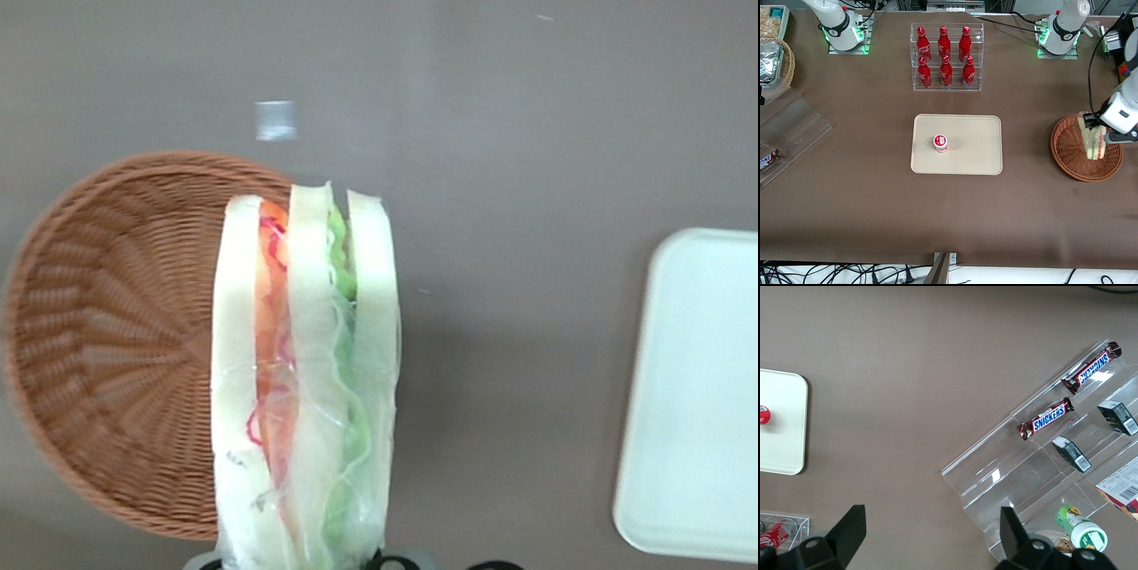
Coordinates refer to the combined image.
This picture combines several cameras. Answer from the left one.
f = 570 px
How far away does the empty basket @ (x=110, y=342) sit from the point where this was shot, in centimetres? 46 centimetres
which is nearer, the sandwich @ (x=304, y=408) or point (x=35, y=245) the sandwich @ (x=304, y=408)
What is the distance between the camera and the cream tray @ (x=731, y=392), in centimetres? 46 centimetres
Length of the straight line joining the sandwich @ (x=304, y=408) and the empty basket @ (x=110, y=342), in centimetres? 39 centimetres
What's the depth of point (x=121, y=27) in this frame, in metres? 0.44 metres
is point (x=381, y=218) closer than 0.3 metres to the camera yes
